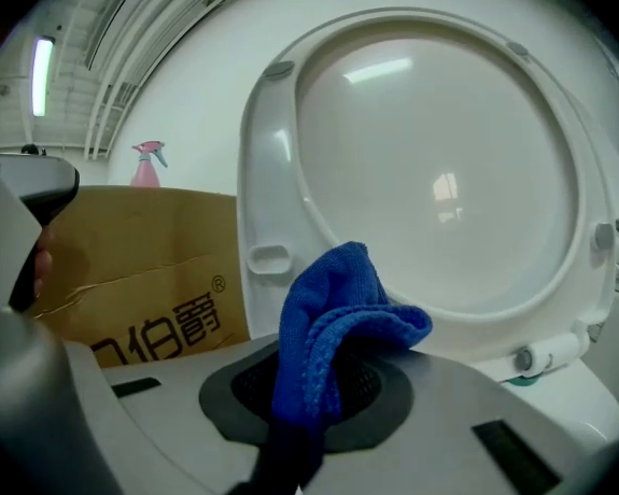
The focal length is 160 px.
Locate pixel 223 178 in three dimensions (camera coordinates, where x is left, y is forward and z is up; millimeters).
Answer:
(299, 501, 243)

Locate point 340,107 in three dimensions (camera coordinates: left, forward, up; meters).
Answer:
(-0.028, 0.119, 0.127)

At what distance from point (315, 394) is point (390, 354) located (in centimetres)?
4.2

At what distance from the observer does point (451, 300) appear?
0.091 m

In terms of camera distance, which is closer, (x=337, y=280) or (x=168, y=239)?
(x=337, y=280)

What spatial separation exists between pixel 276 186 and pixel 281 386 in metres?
0.142

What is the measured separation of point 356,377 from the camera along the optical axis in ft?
0.219

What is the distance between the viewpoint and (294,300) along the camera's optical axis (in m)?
0.086

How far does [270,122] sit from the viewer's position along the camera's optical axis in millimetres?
135

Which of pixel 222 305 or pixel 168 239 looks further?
pixel 222 305

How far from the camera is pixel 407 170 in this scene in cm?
10.3

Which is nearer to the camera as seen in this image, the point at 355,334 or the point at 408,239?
the point at 355,334

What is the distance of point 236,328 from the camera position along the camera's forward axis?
31.6 centimetres

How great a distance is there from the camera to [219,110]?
0.533 m

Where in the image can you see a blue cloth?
(333,307)

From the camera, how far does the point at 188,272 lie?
9.79 inches

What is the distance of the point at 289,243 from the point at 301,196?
4.0 cm

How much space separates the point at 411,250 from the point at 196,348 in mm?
349
